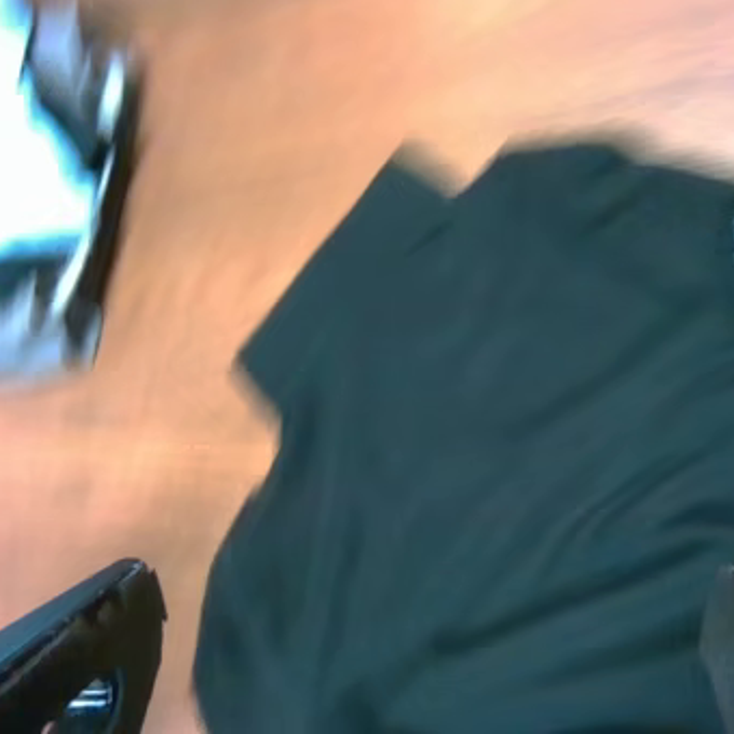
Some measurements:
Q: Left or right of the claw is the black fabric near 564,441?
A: right
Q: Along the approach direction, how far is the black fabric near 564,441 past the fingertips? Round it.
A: roughly 11 in
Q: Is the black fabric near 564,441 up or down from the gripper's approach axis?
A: down
